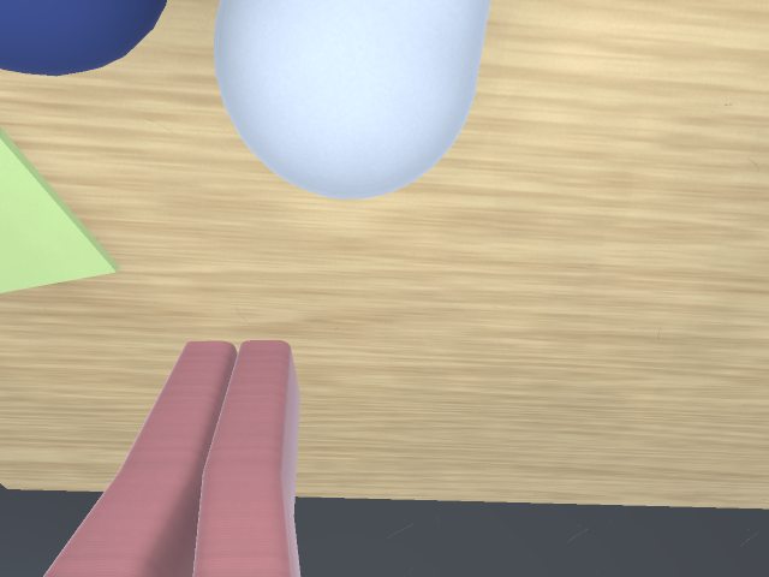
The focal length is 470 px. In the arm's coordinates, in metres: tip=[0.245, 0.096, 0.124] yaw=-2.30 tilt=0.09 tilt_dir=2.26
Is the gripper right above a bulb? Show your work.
Bulb: at (349, 87)
Where the gripper would land: (300, 153)
Gap right in the picture ≈ 0.022 m
Gap up in the picture ≈ 0.043 m
Picture right, in the arm's axes = (cos(yaw), sin(yaw)) = (cos(-2.30), sin(-2.30)) = (-0.666, -0.746)
Picture up, in the arm's axes = (-sin(yaw), cos(yaw)) = (0.746, -0.666)
Move = gap right * picture right + gap up * picture up = 0.022 * (-0.666, -0.746) + 0.043 * (0.746, -0.666) = (0.017, -0.045) m
Goal = tip + move = (0.245, 0.096) + (0.017, -0.045) = (0.262, 0.051) m
Distance to move = sqrt(0.017^2 + (-0.045)^2) = 0.048 m
Lined up (within 0.02 m)? 0.048 >= 0.02, so no
